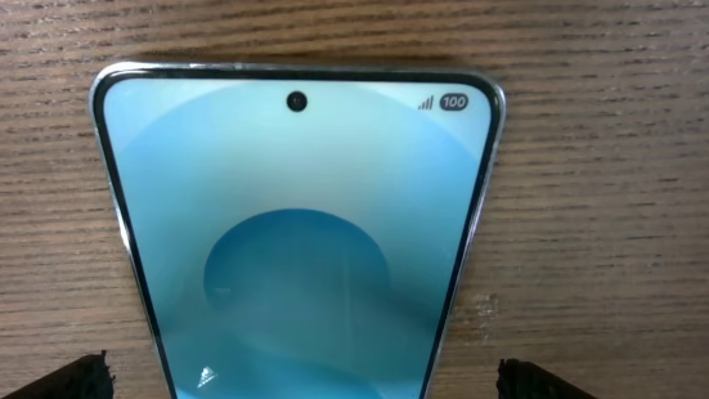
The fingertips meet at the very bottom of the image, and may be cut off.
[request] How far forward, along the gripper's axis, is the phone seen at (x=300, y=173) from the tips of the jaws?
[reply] Approx. 5 mm.
